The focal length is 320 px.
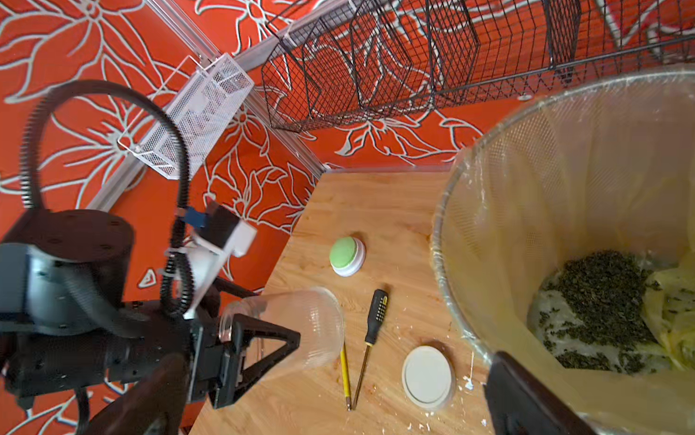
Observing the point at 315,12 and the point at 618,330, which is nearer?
the point at 618,330

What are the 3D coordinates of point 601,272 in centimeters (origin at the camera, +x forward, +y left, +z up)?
(42.8, -33.0, -6.5)

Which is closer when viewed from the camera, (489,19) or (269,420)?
(489,19)

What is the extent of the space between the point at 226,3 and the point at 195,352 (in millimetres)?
621

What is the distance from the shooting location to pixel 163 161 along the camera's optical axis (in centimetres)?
58.5

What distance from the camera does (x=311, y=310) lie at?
353 millimetres

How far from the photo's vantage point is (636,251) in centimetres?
41.5

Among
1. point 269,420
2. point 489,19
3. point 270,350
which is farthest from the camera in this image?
point 269,420

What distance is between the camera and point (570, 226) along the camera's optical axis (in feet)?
1.327

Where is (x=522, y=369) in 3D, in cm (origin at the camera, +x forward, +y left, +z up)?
(9.1, -4.8, -3.8)

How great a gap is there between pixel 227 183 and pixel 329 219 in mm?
287

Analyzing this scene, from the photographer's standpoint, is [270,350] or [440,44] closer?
[270,350]

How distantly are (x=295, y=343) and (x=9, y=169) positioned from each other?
0.620 m

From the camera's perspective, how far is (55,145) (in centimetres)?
57.2

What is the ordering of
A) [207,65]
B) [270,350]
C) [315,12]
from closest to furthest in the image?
1. [270,350]
2. [315,12]
3. [207,65]

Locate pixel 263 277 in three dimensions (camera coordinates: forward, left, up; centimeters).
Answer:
(93.6, 25.0, -16.3)

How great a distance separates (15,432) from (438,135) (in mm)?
961

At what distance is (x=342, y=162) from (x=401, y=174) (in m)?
0.235

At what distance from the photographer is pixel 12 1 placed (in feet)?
1.667

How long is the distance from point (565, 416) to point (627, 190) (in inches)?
14.56

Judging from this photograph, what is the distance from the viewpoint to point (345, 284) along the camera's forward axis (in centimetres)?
71.1

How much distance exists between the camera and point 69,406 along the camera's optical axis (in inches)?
25.00

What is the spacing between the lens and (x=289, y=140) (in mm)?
937
